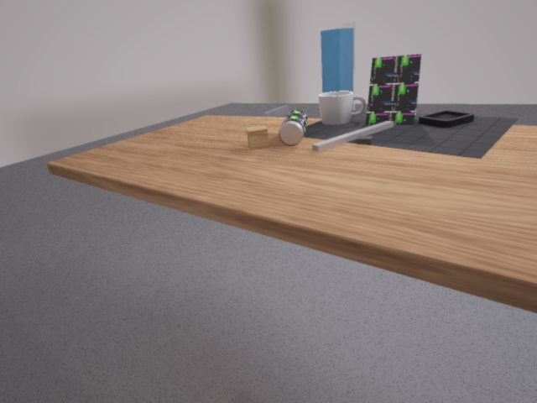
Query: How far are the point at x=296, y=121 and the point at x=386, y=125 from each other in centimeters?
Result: 22
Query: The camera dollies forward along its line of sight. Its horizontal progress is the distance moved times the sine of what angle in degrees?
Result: 65
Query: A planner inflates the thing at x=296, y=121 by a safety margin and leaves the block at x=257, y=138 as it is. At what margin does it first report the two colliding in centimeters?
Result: 2
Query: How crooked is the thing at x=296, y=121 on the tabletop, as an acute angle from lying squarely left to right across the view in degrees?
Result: 80
